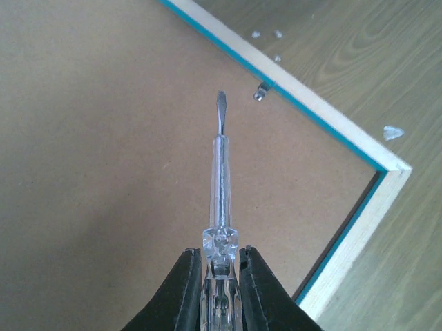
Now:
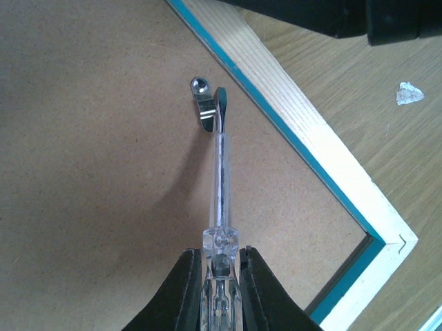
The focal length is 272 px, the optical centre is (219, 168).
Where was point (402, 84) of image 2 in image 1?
[385, 127]
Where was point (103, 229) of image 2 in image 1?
hidden
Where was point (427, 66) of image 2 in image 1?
[399, 115]
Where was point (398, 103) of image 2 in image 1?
[386, 139]
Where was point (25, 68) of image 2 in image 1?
[176, 148]
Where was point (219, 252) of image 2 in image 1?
moved
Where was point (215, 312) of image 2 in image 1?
moved
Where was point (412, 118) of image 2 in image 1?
[400, 147]
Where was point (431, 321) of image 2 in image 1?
out of view
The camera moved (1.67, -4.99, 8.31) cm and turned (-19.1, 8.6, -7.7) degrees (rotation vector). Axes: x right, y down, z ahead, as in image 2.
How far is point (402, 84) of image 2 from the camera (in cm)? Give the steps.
In image 1: (385, 127)
Lens distortion: small
Corrected for the turn = (385, 127) rotated by (19.1, -8.6, 7.7) degrees = (356, 55)
Parallax in x = 356 - 402 = -46 px
Pixels from centre = 356 - 219 = 137 px
Depth = (focal length * move right - pixels from centre * move ahead) / parallax = (272 * 1.67 - 137 * 8.31) / (-46) = (454.24 - 1138.47) / (-46) = -684.23 / (-46) = 14.9 cm
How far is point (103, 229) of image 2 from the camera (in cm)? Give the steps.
In image 1: hidden, so can't triangulate
Depth ≈ 11.3 cm
